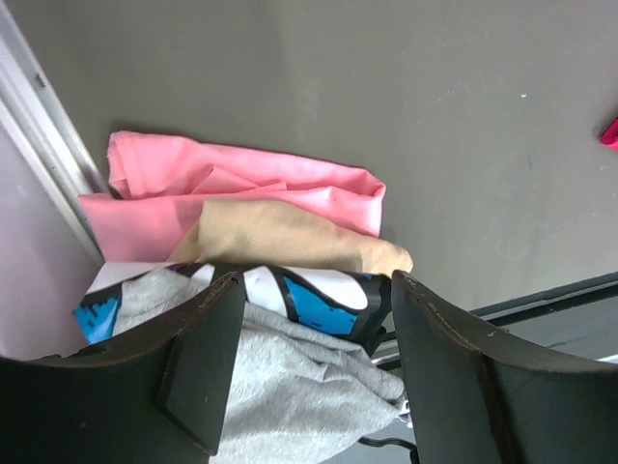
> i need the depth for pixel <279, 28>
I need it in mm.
233 mm
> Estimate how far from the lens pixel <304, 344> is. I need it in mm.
252 mm
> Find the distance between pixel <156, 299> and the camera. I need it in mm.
212 mm
